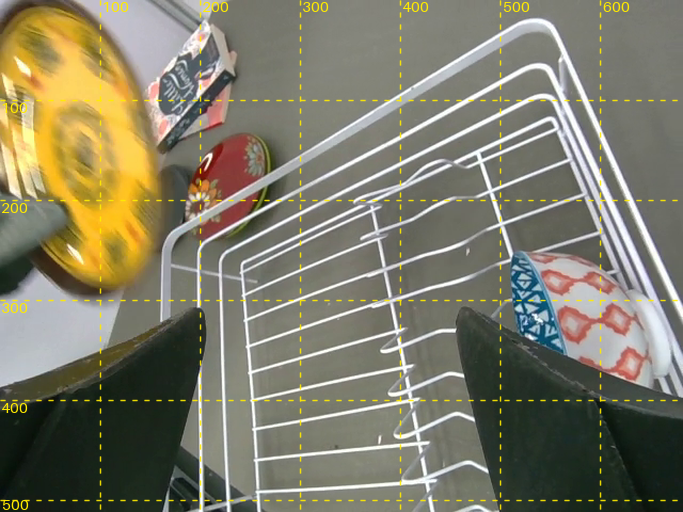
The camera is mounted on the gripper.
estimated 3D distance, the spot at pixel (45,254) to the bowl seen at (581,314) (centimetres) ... 29.3
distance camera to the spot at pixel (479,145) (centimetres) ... 38.6
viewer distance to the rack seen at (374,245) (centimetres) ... 42.8
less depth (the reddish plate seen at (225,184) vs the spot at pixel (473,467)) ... spot at pixel (473,467)
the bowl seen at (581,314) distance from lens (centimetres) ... 19.5
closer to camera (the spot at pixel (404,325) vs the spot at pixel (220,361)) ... spot at pixel (404,325)
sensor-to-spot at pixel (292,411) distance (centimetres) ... 43.8
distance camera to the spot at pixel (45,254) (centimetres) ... 24.4
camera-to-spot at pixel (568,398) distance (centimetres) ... 7.8
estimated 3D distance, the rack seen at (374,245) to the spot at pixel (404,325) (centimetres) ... 9.0
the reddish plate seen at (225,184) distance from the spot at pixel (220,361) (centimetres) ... 24.1
